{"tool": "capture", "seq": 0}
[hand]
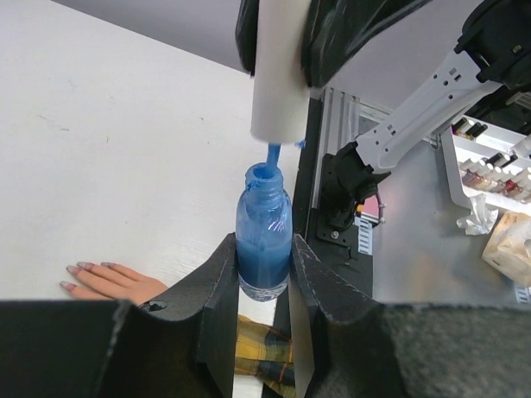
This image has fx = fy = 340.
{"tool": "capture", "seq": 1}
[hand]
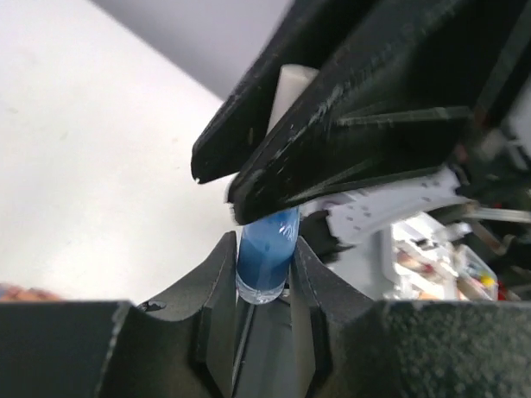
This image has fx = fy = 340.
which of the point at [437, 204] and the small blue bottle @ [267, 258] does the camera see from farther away The point at [437, 204] is the more distant one.
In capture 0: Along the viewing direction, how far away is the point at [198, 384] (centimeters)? Close to 6.6cm.
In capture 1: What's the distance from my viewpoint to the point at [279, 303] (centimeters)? About 59.6cm from the camera.
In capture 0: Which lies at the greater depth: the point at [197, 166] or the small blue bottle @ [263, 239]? Farther: the point at [197, 166]
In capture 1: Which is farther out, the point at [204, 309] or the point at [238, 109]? the point at [238, 109]
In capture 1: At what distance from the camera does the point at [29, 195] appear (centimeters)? The depth is 42.9cm.
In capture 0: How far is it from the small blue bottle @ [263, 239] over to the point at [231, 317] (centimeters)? Estimated: 2.7cm.
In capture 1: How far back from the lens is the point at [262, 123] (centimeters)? The camera is 11.0cm from the point at [262, 123].
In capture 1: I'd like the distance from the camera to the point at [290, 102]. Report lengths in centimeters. Its depth is about 10.2cm.
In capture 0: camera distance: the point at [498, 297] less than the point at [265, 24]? no
